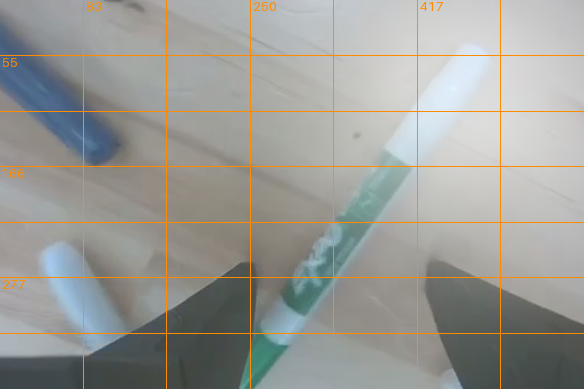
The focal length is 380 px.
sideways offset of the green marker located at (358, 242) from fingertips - Right 0.3 centimetres.
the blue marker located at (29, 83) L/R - Left.
